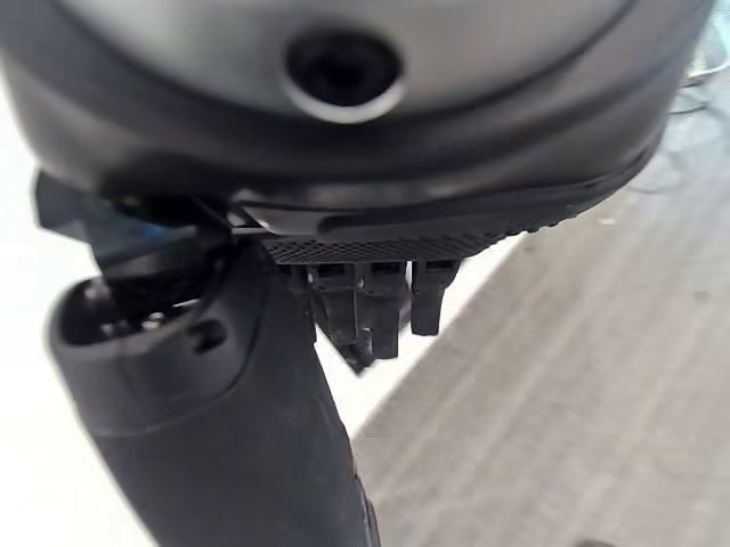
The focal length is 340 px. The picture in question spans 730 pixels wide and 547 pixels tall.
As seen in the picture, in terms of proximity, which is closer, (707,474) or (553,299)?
(707,474)

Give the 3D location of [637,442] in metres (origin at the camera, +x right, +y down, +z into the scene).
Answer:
(0.384, 0.220, 0.483)

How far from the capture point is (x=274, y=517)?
2.64 inches

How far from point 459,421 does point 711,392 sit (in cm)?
35.1

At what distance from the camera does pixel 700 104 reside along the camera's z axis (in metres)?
0.686

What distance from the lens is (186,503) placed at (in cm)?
6.0

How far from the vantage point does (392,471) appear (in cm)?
59.0

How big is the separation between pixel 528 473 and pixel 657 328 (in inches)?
11.88

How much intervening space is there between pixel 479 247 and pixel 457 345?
0.599 metres

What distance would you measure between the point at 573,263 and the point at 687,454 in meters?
0.326

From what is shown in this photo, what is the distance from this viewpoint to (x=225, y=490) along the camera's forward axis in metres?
0.061

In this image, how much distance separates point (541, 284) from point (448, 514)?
0.423 m

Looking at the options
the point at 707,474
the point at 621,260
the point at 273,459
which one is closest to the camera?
the point at 273,459

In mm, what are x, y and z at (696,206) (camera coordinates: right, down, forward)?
(579, -138, 596)

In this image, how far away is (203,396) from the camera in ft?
0.176

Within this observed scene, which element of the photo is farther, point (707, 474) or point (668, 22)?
point (707, 474)

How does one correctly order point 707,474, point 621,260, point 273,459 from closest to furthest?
point 273,459 < point 707,474 < point 621,260

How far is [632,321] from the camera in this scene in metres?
0.556

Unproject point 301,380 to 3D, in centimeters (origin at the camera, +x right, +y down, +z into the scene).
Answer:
(-1.2, 1.8, 6.7)

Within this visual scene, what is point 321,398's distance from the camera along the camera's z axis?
72 mm

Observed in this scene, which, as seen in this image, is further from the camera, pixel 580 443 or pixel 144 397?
pixel 580 443

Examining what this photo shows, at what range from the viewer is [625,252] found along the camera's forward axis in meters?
0.610

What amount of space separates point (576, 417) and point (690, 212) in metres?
0.416
